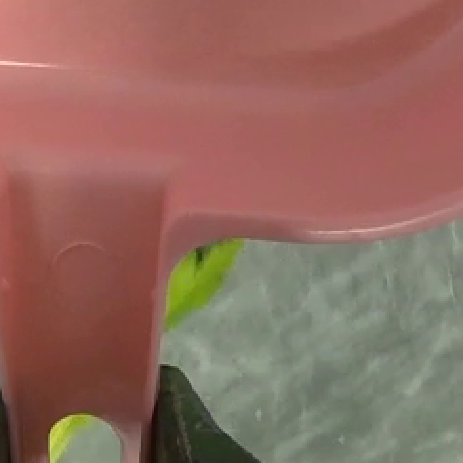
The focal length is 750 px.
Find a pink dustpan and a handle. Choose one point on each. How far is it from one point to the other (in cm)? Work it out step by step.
Pink dustpan: at (96, 46), depth ≈ 11.9 cm
Handle: at (75, 237), depth ≈ 10.8 cm
Offset across the image ≈ 3.1 cm
Depth offset = 11.9 − 10.8 = 1.1 cm
Straight-line distance = √(offset across the image² + depth offset²) = √(3.1² + 1.1²) = 3.3 cm
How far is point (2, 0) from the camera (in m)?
0.117
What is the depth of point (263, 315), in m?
0.313
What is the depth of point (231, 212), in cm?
9.9
